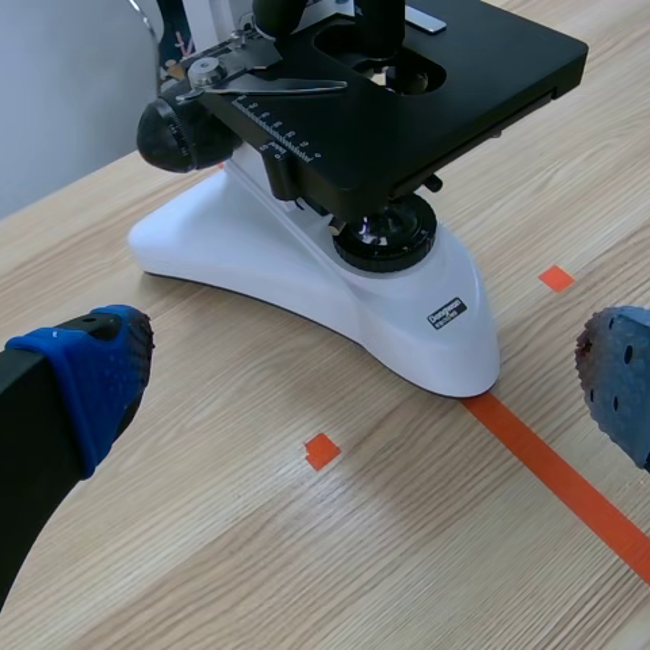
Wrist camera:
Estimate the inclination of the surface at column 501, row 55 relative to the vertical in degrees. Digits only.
88
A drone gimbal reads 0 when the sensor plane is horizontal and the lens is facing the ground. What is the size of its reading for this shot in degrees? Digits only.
36
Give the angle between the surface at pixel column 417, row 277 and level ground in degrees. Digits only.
36
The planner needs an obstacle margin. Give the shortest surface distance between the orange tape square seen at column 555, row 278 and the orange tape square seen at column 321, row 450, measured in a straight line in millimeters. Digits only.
194
